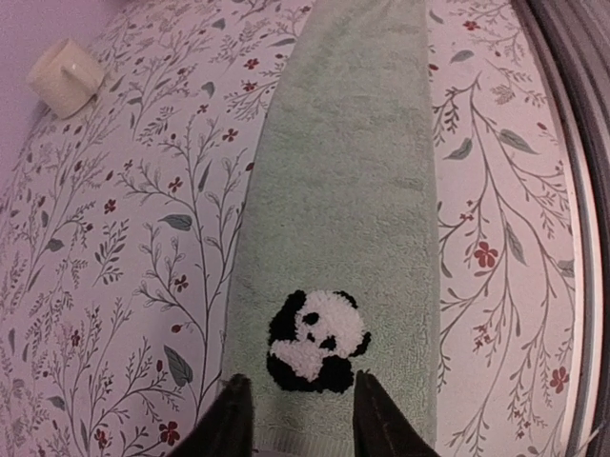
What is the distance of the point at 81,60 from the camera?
336mm

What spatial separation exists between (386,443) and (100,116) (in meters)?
0.437

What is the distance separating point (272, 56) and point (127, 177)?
0.185 m

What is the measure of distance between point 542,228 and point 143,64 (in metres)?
0.470

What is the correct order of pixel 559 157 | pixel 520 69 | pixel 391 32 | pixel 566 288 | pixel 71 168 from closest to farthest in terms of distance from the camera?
pixel 566 288 < pixel 559 157 < pixel 520 69 < pixel 391 32 < pixel 71 168

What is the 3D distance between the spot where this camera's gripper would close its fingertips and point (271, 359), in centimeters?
9.5

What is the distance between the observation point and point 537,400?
134 mm

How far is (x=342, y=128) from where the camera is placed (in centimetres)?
23.5

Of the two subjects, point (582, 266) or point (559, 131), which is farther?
point (559, 131)

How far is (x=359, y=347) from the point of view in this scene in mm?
174

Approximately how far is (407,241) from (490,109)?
129 mm

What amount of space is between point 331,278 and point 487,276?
0.096 meters

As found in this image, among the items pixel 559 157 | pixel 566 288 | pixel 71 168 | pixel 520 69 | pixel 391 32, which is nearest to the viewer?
pixel 566 288

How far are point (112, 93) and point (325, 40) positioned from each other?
0.927 ft

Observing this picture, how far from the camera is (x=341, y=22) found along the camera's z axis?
29.3 cm

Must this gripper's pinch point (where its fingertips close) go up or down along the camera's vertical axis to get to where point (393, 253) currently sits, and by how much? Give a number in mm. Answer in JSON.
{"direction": "up", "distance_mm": 34}

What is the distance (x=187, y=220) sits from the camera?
241 millimetres

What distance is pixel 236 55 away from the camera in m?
0.310

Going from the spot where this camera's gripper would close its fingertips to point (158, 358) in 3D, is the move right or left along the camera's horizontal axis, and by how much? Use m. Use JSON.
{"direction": "left", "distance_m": 0.102}

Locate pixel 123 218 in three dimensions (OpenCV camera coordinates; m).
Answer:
(-0.160, -0.005, 0.261)

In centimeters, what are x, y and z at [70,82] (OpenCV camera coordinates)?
(-31.0, -19.0, 33.0)

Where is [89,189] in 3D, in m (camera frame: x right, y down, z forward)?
(-0.225, -0.036, 0.293)

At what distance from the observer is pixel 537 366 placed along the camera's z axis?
14.2 cm

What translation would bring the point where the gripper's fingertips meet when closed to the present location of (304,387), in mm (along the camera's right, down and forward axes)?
(1, 43, 79)

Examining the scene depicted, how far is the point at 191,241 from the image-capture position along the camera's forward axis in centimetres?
23.3

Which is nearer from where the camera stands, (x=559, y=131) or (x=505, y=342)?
(x=505, y=342)

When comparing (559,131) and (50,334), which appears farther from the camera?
(50,334)
